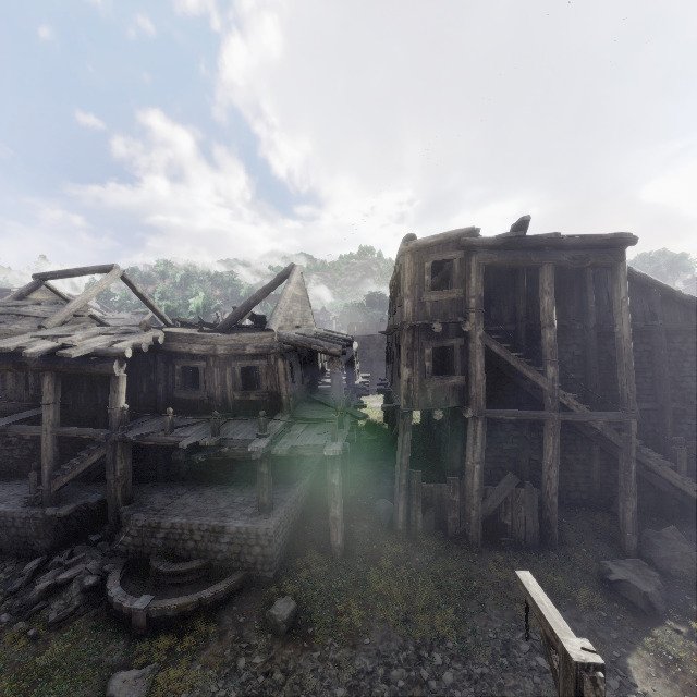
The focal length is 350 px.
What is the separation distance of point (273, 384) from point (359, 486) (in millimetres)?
5090

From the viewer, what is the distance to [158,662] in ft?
25.7

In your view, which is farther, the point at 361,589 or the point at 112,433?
the point at 112,433

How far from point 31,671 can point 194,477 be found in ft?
20.1

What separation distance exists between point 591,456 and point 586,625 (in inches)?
240

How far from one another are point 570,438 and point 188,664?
13.5 meters

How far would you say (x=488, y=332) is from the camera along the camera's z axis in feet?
43.7

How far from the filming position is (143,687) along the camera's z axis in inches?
288

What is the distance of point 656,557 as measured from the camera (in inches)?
409

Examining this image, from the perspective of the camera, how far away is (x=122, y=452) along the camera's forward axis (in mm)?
11023

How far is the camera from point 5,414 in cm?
1395

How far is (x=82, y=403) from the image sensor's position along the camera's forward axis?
1357 cm

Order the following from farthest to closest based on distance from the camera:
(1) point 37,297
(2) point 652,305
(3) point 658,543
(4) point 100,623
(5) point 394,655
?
(1) point 37,297 > (2) point 652,305 > (3) point 658,543 > (4) point 100,623 > (5) point 394,655

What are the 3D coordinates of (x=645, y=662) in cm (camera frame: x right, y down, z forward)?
(662, 701, 778)

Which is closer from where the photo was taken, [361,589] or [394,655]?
[394,655]

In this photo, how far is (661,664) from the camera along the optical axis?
7625 mm

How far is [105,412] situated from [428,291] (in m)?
12.9

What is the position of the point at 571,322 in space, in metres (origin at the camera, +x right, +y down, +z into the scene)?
(8.34, -0.96, 13.05)

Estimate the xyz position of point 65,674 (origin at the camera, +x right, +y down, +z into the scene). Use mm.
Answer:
(-6171, 7122, 7609)

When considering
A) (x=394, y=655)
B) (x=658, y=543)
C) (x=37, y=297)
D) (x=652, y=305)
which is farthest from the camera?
(x=37, y=297)

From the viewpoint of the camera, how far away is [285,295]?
14594mm

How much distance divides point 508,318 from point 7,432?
17.8 m
